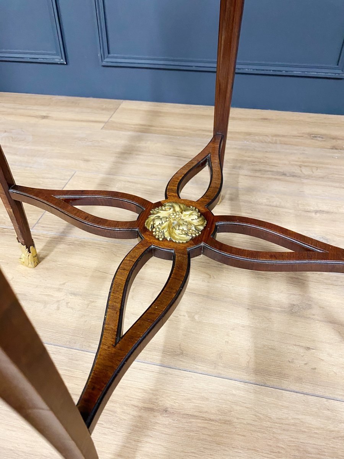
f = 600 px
The depth of the acanthus leaf ornament is 73.4 centimetres.
